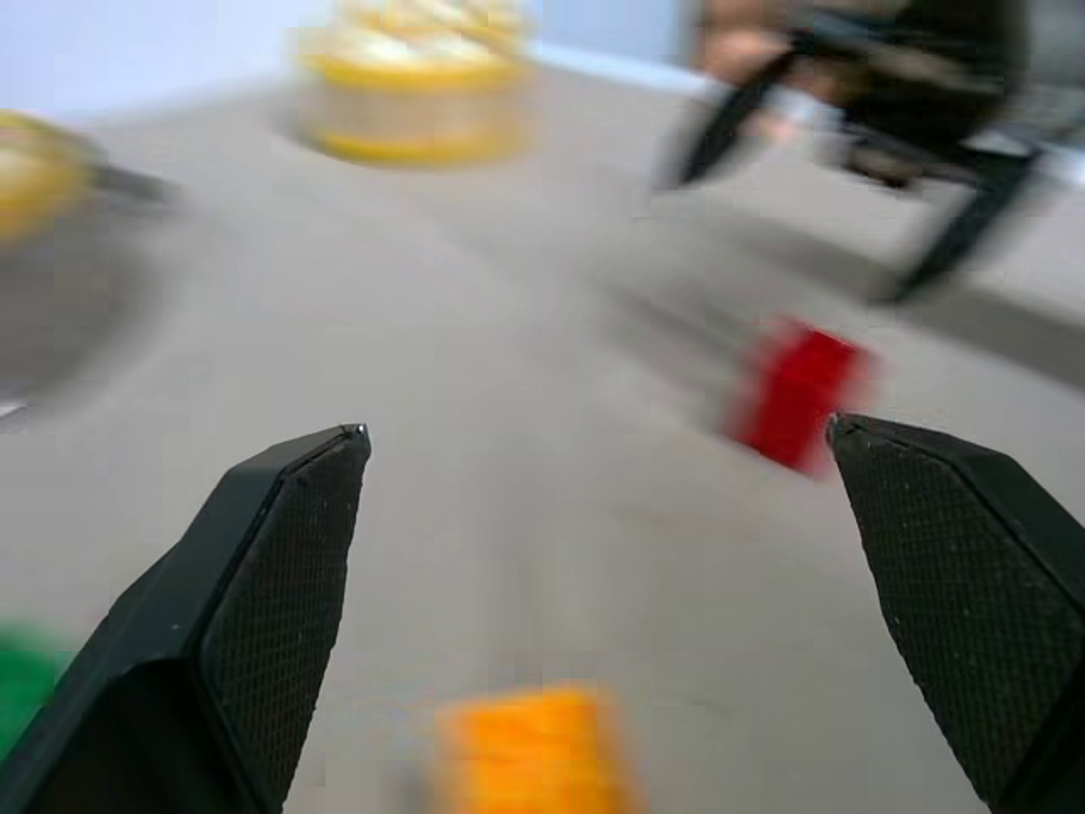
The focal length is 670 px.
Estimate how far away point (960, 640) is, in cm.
7.2
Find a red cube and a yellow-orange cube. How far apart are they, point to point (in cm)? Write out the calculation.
Red cube: pixel (799, 392), depth ≈ 22.4 cm
Yellow-orange cube: pixel (528, 753), depth ≈ 12.8 cm
Difference across the image ≈ 11.4 cm
Depth difference = 22.4 - 12.8 = 9.6 cm
Total distance = sqrt(difference across the image^2 + depth difference^2) = sqrt(11.4^2 + 9.6^2) = 14.9 cm
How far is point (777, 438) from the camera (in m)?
0.238
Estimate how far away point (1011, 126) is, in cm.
19.7
